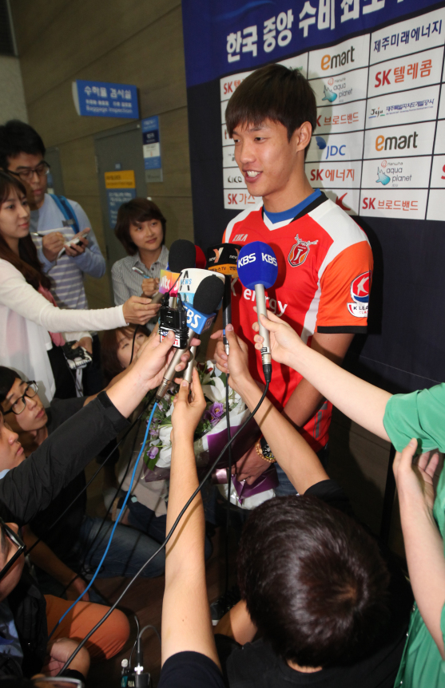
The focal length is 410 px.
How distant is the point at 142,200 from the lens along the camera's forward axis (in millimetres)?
2382

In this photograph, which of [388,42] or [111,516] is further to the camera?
[111,516]

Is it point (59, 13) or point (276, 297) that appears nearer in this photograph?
point (276, 297)

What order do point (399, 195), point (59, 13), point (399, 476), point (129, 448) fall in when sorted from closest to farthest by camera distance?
point (399, 476) < point (399, 195) < point (129, 448) < point (59, 13)

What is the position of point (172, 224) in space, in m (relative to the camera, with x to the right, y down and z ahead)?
(-0.34, -0.83, 2.83)

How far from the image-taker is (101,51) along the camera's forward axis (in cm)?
332

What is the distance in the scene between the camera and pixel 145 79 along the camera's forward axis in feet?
9.26

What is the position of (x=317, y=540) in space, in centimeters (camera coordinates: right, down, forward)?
(15, 31, 66)

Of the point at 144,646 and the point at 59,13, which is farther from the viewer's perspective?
the point at 59,13

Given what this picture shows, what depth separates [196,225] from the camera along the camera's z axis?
254 cm

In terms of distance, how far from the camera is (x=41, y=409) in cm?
159

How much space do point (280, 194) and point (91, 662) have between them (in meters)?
1.78

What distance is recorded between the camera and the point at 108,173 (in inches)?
144

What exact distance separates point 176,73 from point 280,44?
977 millimetres

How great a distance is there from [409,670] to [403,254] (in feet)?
4.03

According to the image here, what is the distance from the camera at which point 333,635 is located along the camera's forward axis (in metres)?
0.62

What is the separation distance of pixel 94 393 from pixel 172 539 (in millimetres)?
1719

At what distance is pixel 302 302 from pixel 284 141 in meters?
0.49

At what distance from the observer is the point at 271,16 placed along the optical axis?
1.76 m

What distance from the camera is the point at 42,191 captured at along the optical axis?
2.32m

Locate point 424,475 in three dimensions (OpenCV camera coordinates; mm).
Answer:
(397, 258, 805)

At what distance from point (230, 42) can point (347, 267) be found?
155 centimetres

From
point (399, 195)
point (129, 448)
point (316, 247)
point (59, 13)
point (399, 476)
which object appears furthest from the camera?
point (59, 13)
